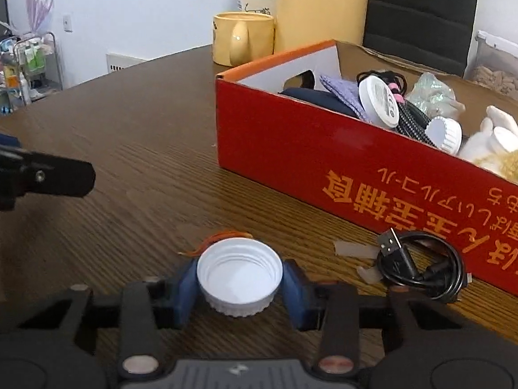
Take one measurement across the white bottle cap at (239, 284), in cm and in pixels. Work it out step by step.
Physical size ≈ 3.5 cm
Opposite edges: (239, 237), (239, 316)
Size in pixels = 316 - 237 = 79 px
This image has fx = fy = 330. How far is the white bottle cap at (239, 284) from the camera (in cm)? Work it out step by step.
Distance from the camera = focal length * physical size / size in pixels = 330 * 3.5 / 79 = 14.6 cm
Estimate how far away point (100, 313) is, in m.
0.09
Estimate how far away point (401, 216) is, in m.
0.18
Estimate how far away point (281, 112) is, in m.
0.19
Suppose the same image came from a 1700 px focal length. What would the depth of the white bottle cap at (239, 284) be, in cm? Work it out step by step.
Distance from the camera = focal length * physical size / size in pixels = 1700 * 3.5 / 79 = 75.3 cm
